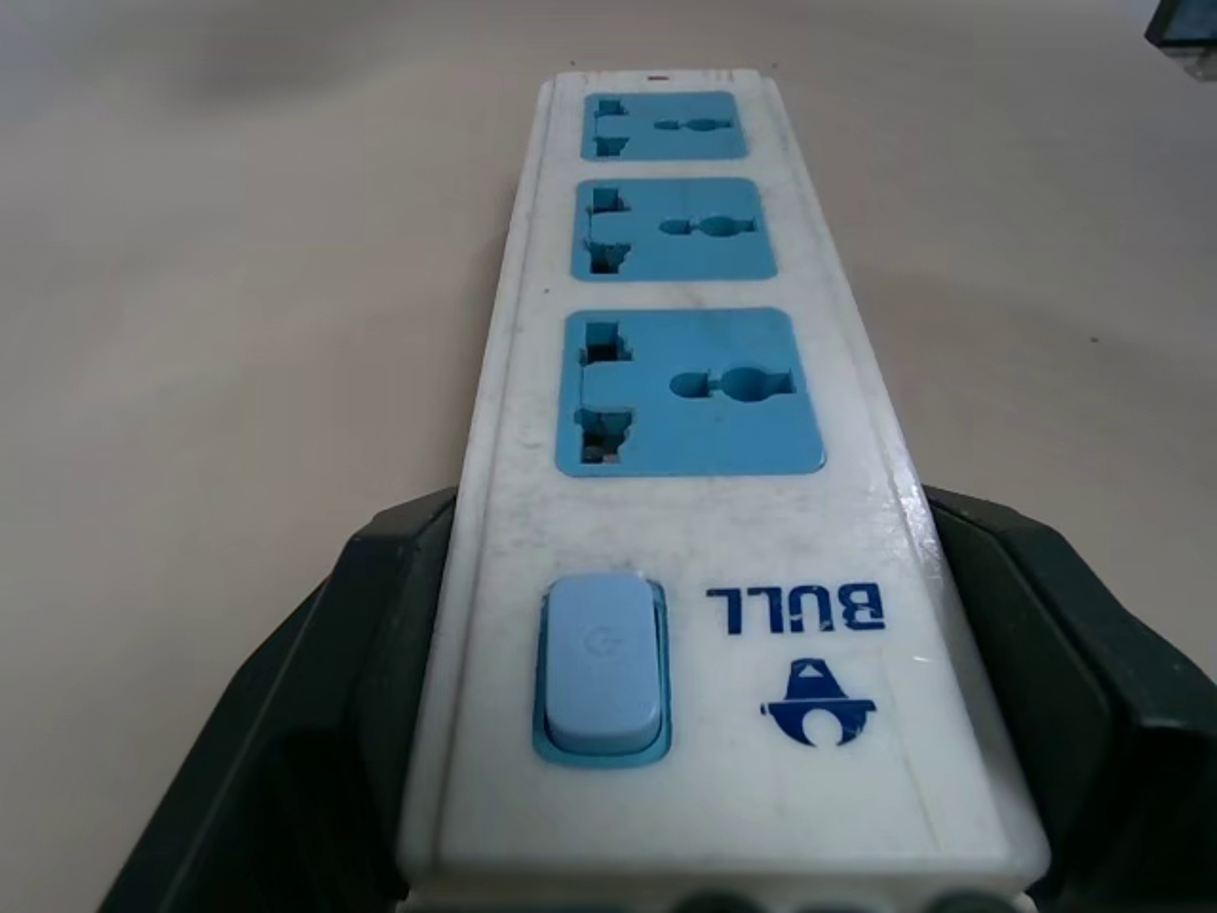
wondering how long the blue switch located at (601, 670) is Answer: ~0.02 m
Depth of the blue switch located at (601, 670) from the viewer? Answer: ~0.07 m
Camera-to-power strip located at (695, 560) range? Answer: ~0.08 m
